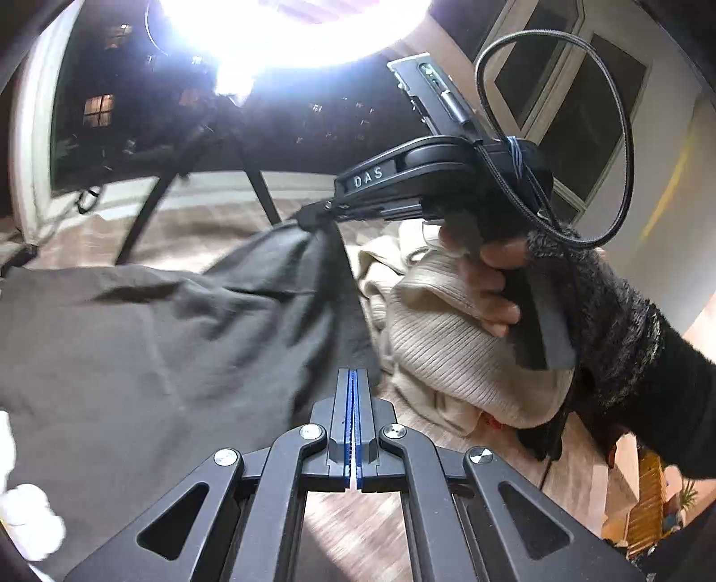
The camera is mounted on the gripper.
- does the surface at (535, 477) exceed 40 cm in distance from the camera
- no
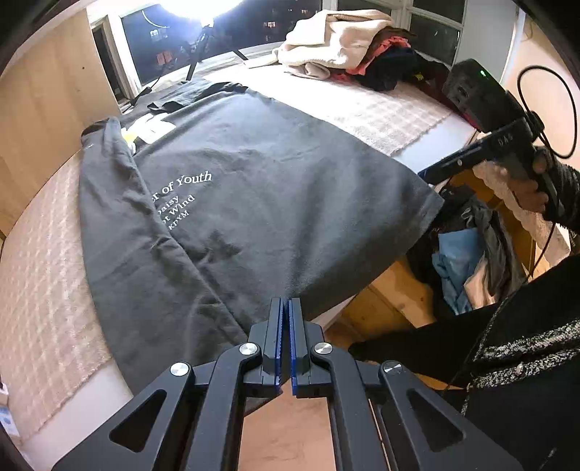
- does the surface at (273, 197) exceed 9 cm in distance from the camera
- yes
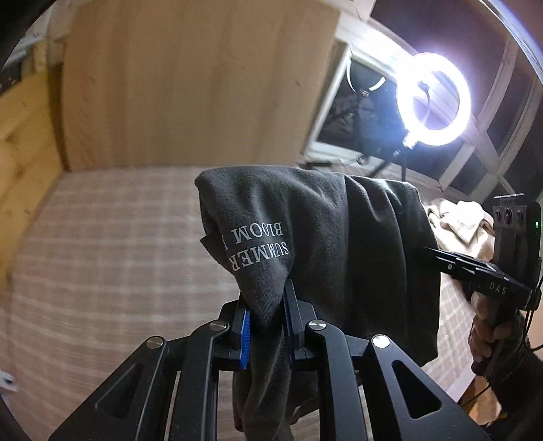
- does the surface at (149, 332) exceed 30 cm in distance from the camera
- no
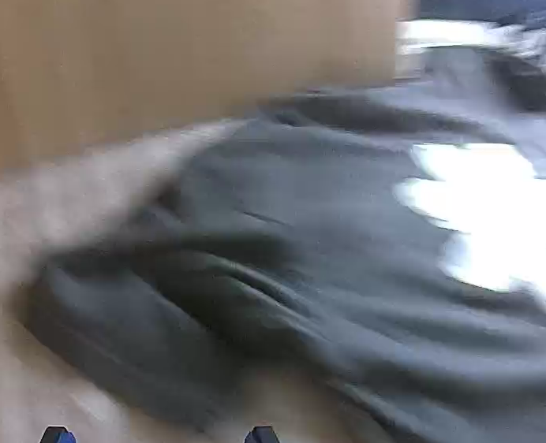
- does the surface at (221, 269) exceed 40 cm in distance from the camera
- no
